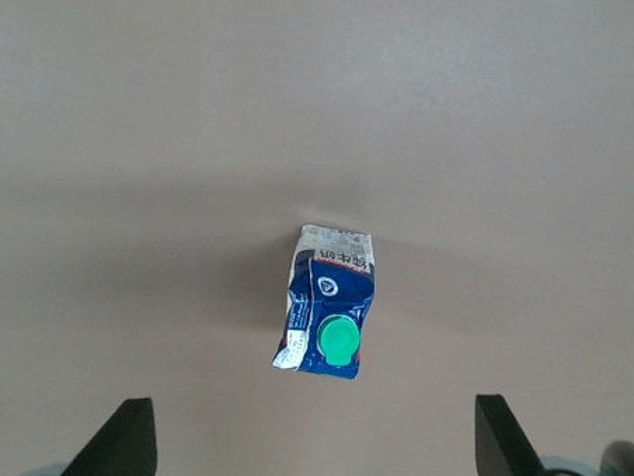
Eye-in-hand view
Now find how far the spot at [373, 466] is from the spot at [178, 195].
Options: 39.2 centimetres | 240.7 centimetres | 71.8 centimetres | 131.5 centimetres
39.2 centimetres
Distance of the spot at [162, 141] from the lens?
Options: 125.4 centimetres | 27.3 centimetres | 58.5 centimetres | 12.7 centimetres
58.5 centimetres
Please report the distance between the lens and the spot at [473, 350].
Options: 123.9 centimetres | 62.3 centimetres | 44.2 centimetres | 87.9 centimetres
62.3 centimetres
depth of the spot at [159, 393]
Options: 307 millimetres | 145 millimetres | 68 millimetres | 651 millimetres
651 millimetres
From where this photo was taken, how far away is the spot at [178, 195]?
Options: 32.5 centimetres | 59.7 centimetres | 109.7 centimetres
59.7 centimetres
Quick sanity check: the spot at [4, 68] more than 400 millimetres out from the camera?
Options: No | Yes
Yes
